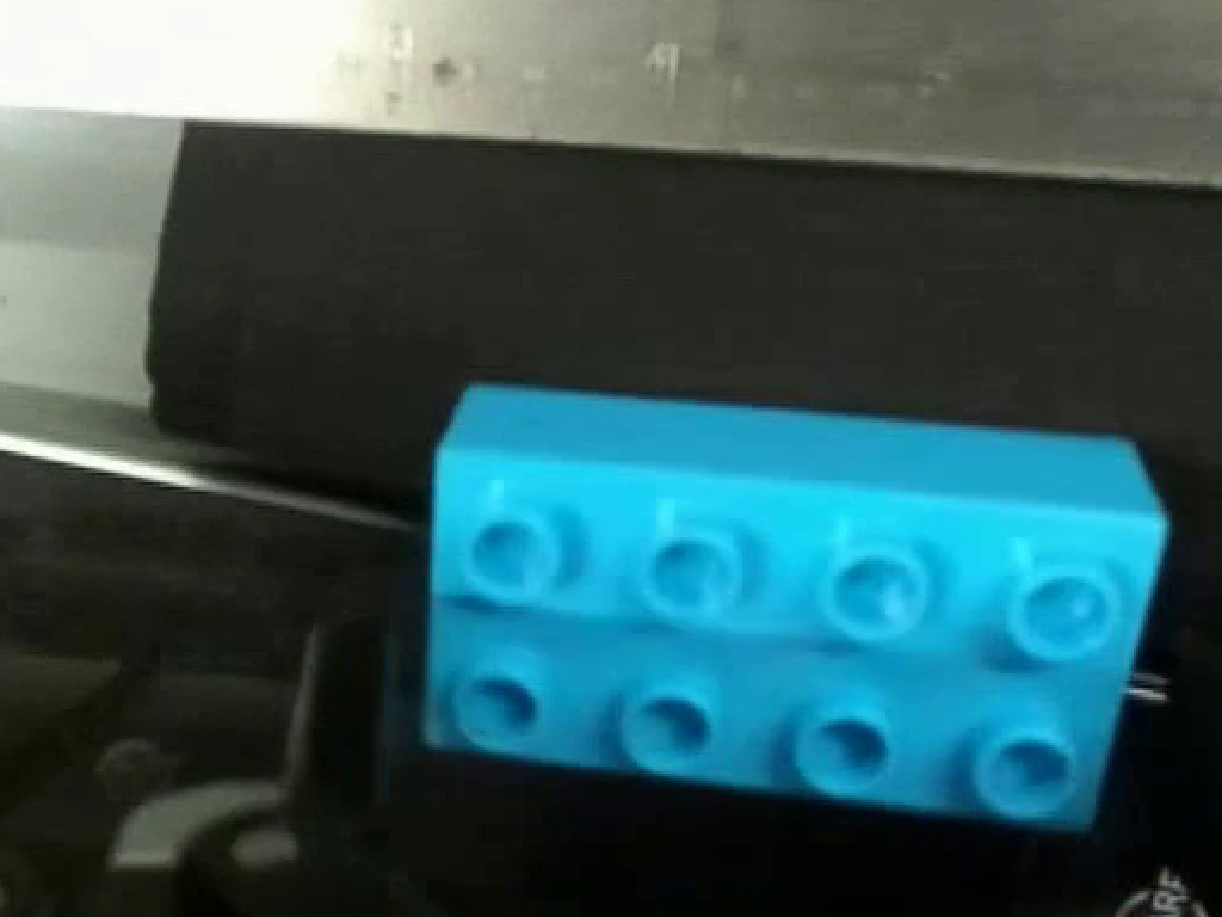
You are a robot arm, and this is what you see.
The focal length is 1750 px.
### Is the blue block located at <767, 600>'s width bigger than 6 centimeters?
no

